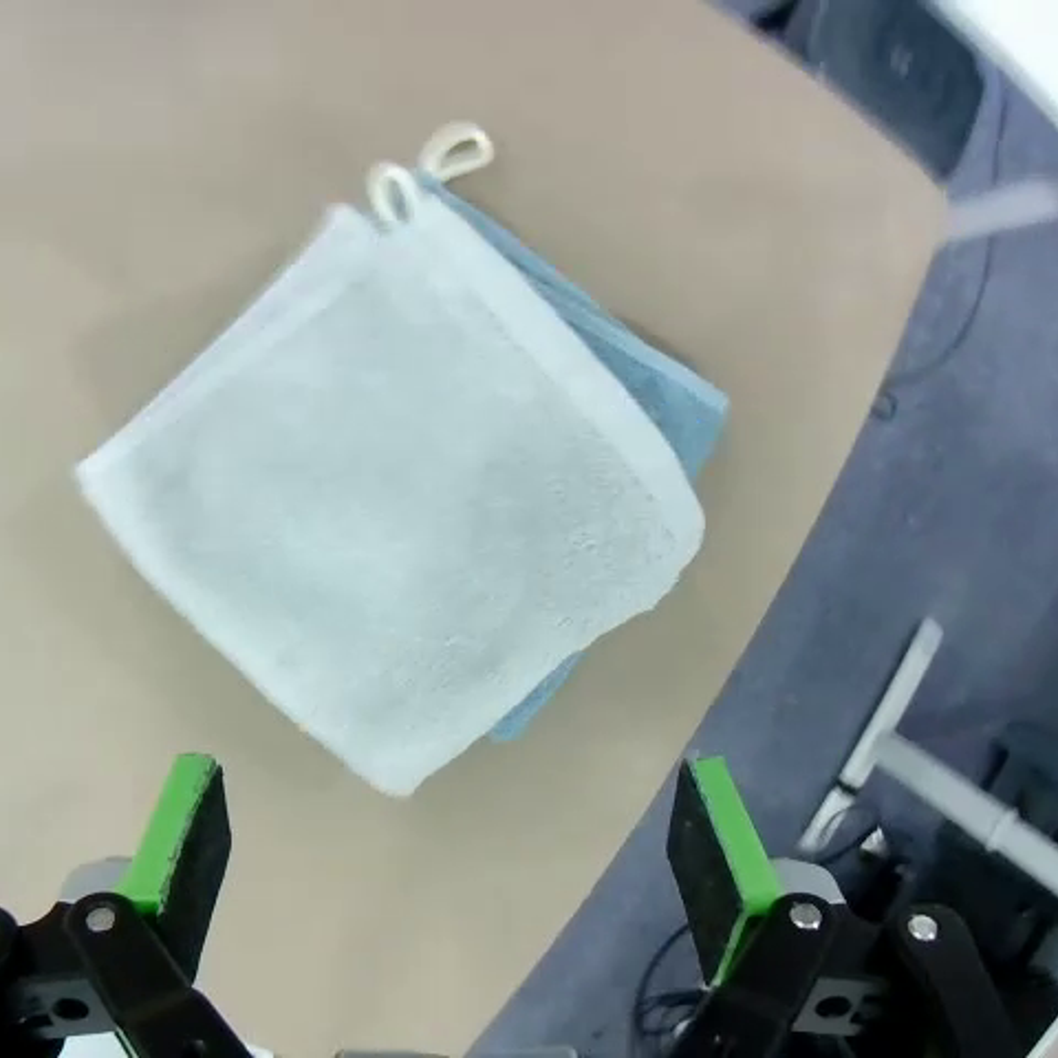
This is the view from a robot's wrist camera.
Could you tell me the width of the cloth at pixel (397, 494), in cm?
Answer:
18.1 cm
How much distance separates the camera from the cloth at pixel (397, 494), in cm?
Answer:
30.4 cm
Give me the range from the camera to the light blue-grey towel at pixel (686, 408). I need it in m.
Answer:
0.326 m
